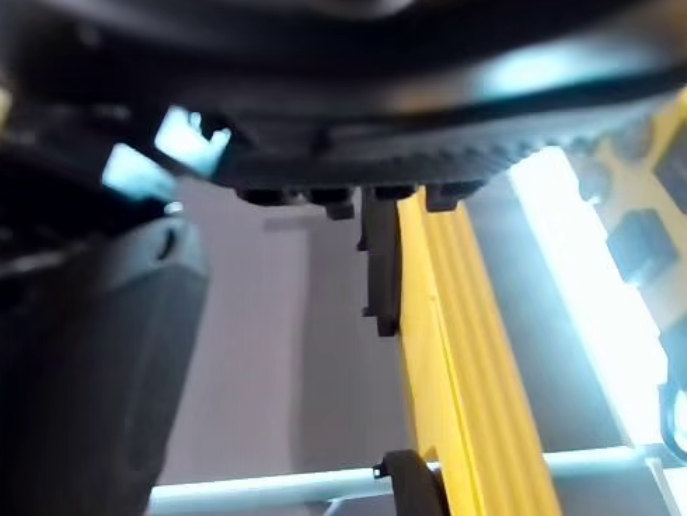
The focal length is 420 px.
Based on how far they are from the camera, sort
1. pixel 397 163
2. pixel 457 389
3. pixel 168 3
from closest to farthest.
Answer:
pixel 168 3, pixel 397 163, pixel 457 389

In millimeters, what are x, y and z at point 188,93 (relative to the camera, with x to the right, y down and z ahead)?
(-19, -20, 51)

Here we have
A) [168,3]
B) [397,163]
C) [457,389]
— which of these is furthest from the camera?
[457,389]

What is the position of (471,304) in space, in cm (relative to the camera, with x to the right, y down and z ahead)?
(9.1, 3.4, 31.0)

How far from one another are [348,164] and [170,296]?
0.036m

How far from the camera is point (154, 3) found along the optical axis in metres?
0.045

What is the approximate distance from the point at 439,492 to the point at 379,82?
0.356 metres

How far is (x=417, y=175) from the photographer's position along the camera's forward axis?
7.0cm

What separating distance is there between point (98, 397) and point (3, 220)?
0.026 meters

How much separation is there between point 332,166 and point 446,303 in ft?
0.859

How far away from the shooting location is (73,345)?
0.167 feet

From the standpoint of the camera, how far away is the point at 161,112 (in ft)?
0.176

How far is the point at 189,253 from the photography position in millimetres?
72

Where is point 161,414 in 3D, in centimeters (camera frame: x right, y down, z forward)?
(-3.2, 2.8, 7.2)

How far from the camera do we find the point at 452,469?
273 mm

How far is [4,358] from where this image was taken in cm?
4.3

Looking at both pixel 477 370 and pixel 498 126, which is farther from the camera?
pixel 477 370

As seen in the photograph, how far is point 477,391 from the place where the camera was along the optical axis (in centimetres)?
27.6

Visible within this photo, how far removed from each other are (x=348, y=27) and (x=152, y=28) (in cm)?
2.1

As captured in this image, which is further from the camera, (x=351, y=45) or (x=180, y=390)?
(x=180, y=390)

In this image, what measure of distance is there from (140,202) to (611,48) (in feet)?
0.202

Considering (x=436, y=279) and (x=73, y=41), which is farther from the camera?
(x=436, y=279)

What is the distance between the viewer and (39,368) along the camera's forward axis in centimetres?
4.7
